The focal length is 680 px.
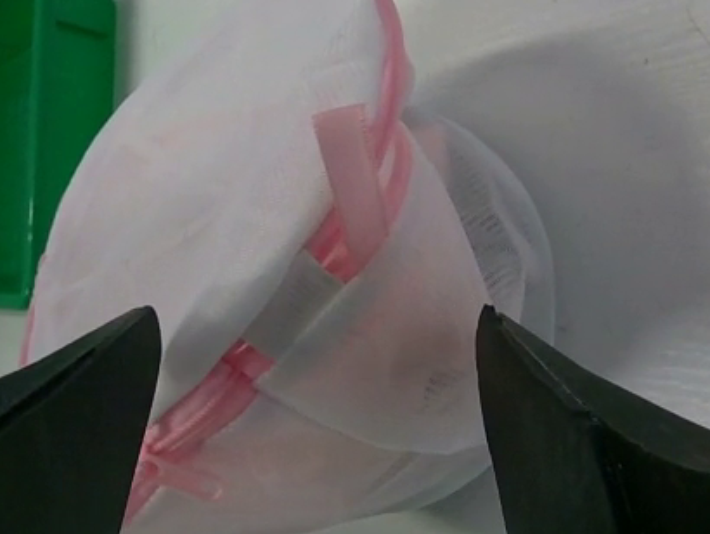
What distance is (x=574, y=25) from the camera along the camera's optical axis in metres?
0.24

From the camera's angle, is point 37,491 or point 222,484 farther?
point 222,484

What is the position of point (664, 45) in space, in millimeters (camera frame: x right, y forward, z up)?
(102, 222, 73)

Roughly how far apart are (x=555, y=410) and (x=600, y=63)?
17.9cm

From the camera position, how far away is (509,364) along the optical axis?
0.12 meters

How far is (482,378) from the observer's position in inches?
5.69

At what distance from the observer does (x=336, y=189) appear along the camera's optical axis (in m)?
0.14

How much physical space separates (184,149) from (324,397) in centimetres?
8.1

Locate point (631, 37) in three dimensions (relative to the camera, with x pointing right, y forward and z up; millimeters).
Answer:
(94, 230, 78)

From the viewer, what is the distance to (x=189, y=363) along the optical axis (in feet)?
0.51

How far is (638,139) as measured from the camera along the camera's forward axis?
0.746ft

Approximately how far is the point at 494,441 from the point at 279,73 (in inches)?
4.08

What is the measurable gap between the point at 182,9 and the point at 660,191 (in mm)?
329

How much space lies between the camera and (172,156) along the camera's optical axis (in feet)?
0.63

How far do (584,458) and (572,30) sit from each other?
20.1 cm

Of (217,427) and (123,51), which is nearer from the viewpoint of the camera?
(217,427)

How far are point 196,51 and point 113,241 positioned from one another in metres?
0.06

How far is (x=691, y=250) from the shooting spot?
8.48 inches

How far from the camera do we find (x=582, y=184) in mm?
241

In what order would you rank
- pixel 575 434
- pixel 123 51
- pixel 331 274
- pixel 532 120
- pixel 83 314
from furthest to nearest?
pixel 123 51 > pixel 532 120 > pixel 83 314 > pixel 331 274 > pixel 575 434

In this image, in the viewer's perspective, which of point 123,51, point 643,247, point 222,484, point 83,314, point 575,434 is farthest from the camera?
point 123,51

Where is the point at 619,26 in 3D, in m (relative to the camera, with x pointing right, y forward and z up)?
(0.091, 0.233, 0.083)

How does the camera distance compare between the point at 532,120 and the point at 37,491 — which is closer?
the point at 37,491
